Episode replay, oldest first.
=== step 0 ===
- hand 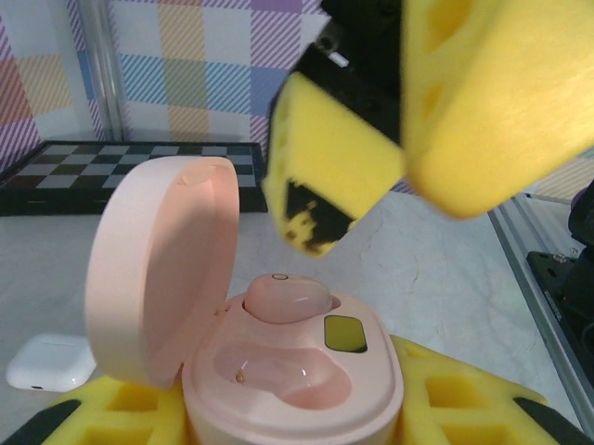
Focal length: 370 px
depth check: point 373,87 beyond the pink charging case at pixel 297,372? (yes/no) Yes.
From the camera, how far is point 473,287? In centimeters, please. 40.4 cm.
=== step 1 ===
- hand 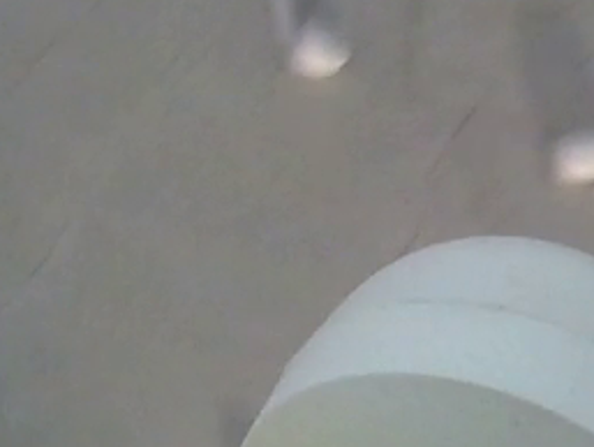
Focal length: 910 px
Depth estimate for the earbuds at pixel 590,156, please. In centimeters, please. I'd say 24.7 cm.
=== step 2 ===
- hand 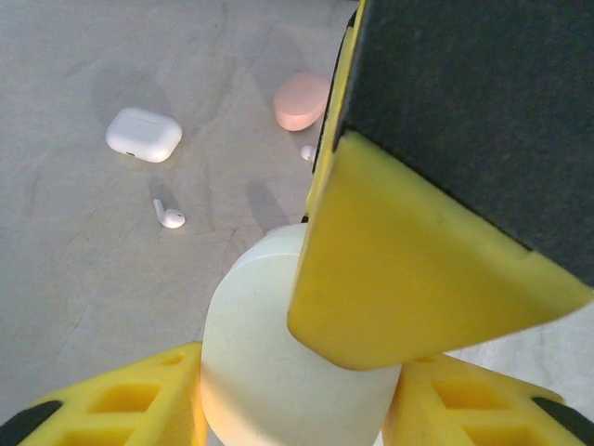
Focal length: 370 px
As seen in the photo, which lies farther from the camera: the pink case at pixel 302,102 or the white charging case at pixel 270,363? That's the pink case.
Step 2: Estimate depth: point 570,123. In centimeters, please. 3.6 cm, roughly.
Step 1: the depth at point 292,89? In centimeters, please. 27.2 cm.
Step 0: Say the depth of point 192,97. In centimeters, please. 70.7 cm, roughly.
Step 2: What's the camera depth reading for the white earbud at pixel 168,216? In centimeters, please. 27.8 cm or so.
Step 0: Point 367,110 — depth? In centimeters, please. Maybe 13.4 cm.
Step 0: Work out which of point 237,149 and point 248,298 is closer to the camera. The closer one is point 248,298.
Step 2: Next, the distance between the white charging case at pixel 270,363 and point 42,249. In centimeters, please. The distance is about 27.7 cm.
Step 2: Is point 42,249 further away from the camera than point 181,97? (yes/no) No.
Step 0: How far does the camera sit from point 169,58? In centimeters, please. I'd estimate 68.1 cm.
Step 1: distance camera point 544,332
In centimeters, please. I'd estimate 6.4 cm.
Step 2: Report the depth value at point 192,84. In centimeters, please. The depth is 35.9 cm.
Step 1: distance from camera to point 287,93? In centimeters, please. Point 287,93 sits about 27.1 cm away.
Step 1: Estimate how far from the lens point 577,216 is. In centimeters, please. It's about 25.2 cm away.
